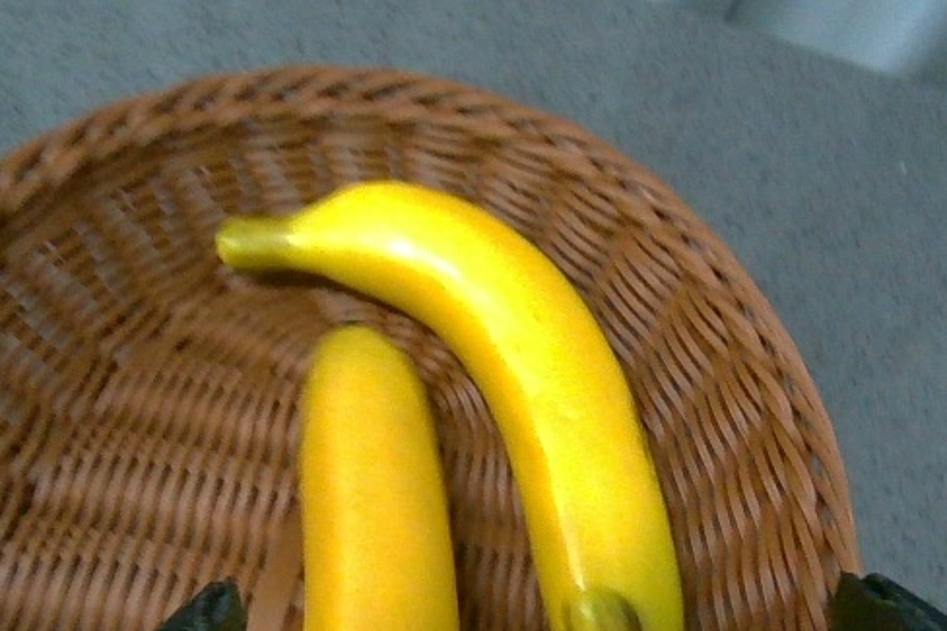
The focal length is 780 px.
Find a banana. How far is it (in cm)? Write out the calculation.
Position in the image: (414, 247)
Opposite edges: (331, 194), (682, 615)
Size in pixels = √((682 - 331)² + (615 - 194)²) = 548 px
Real size ≈ 16.3 cm
Depth = focal length · real size / size in pixels = 780 · 16.3 / 548 = 23.2 cm
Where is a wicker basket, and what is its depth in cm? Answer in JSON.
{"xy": [65, 402], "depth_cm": 23.0}
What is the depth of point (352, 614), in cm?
16.7
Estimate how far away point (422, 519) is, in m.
0.181
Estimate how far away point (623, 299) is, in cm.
24.8
